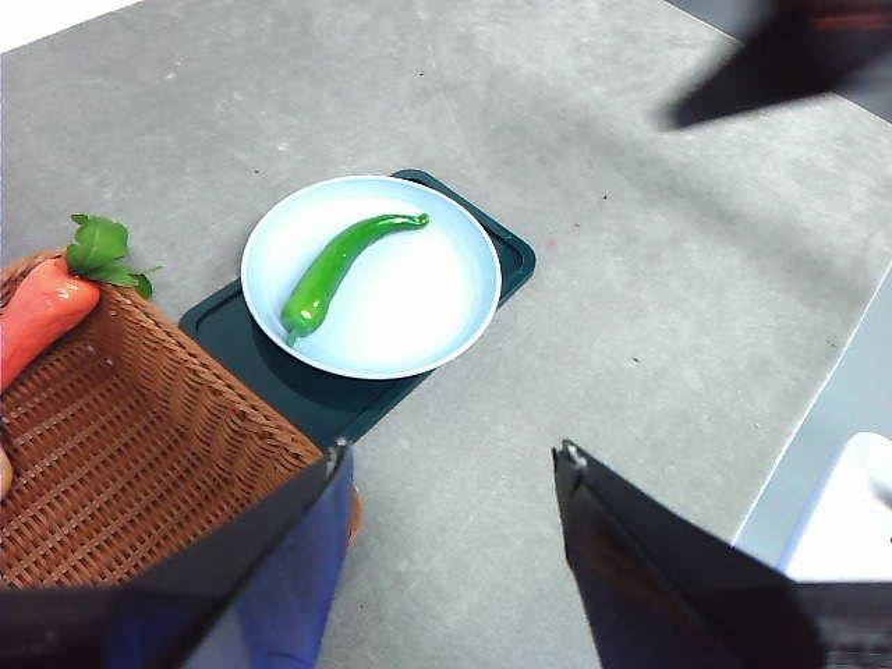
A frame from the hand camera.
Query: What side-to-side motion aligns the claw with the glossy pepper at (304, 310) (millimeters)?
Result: Maybe 112 millimeters left.
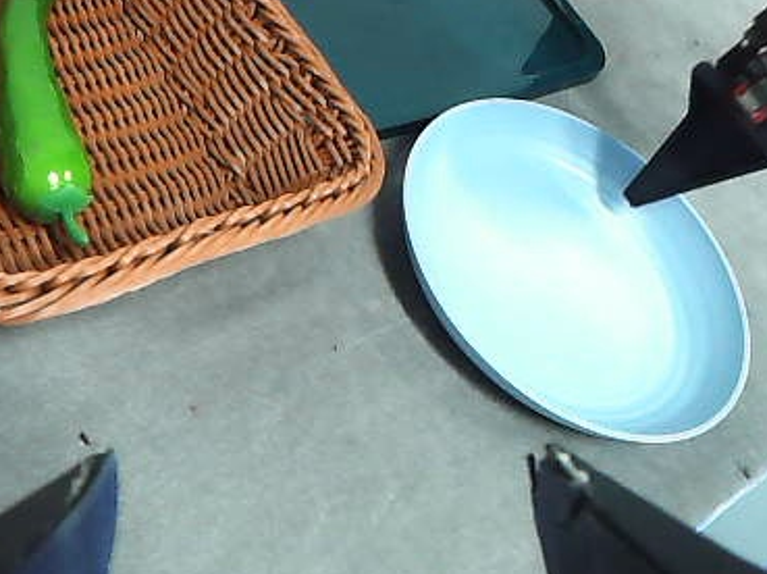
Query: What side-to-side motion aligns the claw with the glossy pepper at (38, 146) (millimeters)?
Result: Maybe 105 millimeters left.
